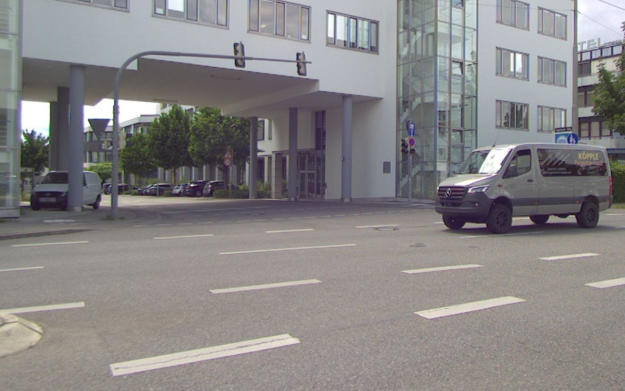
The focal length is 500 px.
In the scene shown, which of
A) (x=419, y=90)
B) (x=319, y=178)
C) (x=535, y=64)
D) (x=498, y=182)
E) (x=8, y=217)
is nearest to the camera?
(x=498, y=182)

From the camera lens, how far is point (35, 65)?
78.5ft

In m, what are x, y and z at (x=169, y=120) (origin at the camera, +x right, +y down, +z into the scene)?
(-16.00, -8.13, 56.34)

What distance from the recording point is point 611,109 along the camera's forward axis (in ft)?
87.9

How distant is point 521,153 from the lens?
13994 mm

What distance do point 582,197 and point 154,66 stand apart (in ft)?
70.1

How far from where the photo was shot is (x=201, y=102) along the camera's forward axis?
45.2 metres

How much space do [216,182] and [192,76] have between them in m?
18.1

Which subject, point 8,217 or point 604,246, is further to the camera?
point 8,217

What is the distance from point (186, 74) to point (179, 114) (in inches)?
1181

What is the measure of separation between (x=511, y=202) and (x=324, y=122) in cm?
2319

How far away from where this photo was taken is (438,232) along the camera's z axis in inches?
477

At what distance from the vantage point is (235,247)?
9584mm

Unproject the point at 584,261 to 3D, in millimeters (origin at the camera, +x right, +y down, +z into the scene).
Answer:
(4345, 1006, 7999)

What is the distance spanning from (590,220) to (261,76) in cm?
1934

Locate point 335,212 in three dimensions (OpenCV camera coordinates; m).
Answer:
(0.82, 0.59, 17.81)

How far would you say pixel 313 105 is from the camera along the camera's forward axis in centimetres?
3759

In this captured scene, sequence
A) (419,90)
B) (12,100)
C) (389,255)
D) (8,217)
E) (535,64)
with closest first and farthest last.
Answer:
(389,255) < (8,217) < (12,100) < (419,90) < (535,64)

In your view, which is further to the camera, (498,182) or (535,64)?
(535,64)

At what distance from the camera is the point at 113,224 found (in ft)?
46.0

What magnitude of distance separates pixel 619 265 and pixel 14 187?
57.2 feet

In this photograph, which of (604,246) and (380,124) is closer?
(604,246)

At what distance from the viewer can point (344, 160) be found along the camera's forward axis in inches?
1169
